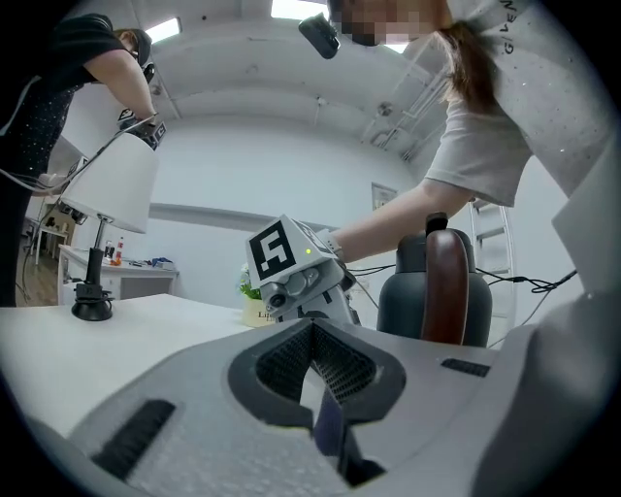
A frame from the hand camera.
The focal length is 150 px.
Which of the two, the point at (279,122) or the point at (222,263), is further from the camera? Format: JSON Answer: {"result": "point at (279,122)"}
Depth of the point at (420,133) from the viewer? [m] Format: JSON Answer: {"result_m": 1.69}
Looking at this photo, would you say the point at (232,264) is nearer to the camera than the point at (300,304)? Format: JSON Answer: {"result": false}
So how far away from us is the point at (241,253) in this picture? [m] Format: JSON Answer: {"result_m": 1.51}
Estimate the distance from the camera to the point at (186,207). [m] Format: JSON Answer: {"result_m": 1.36}
